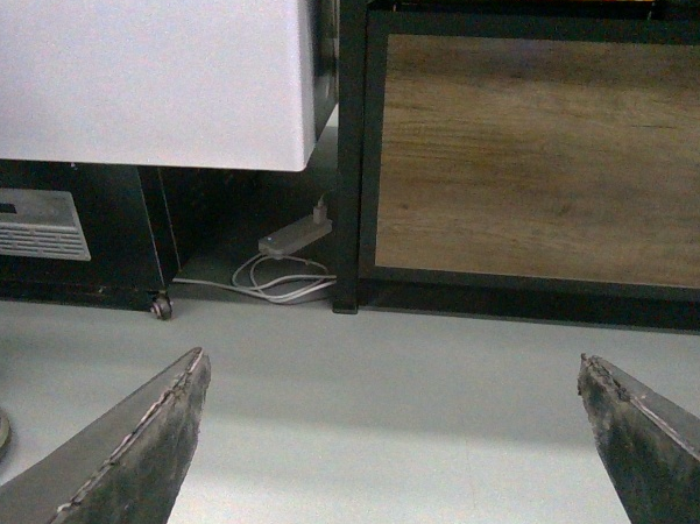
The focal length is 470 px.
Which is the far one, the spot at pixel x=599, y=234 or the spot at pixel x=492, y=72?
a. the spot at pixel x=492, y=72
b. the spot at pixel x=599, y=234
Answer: b
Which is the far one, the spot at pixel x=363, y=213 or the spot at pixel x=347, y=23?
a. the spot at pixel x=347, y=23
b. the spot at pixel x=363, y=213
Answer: b
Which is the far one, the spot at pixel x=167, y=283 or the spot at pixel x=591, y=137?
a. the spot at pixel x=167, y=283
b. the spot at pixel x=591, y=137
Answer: a
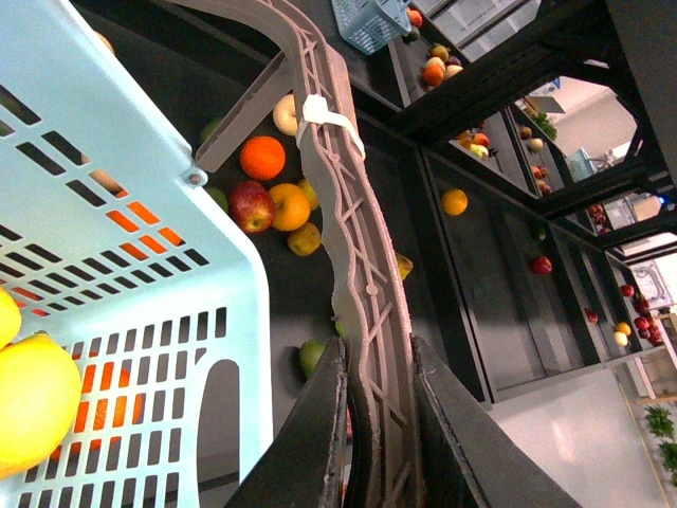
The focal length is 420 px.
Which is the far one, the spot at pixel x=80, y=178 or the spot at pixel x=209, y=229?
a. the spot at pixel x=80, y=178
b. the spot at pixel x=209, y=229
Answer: b
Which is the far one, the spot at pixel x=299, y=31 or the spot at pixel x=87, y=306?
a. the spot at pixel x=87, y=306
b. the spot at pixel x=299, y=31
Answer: a
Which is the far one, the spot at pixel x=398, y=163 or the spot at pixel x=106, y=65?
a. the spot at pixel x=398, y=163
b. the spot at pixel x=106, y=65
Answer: a
